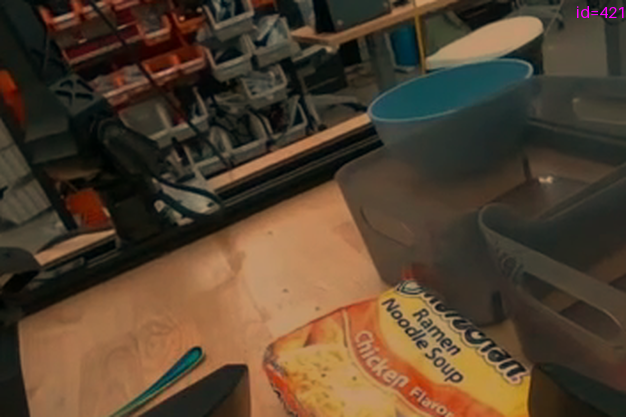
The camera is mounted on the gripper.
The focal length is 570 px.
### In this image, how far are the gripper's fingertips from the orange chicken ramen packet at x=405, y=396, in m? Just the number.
0.158

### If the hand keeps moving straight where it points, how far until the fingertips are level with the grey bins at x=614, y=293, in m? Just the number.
0.093

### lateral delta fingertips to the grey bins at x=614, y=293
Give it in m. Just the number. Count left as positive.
-0.089

